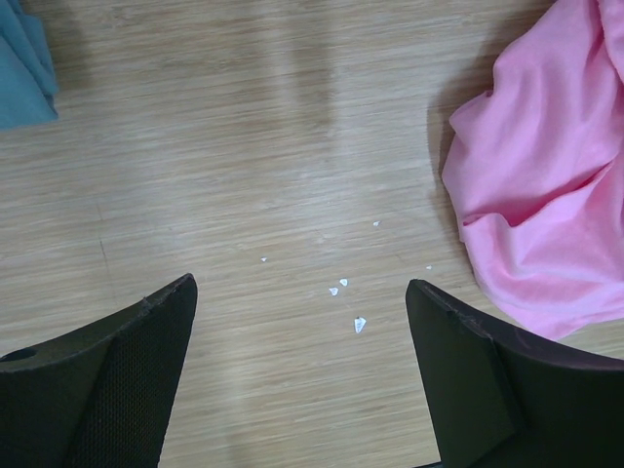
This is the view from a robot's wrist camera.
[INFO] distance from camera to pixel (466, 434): 9.5 centimeters
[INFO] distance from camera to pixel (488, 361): 8.3 centimeters
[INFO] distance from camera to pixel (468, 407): 9.4 centimeters
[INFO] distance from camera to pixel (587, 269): 25.2 centimeters
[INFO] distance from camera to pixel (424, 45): 21.5 centimeters
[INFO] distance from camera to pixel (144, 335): 10.0 centimeters
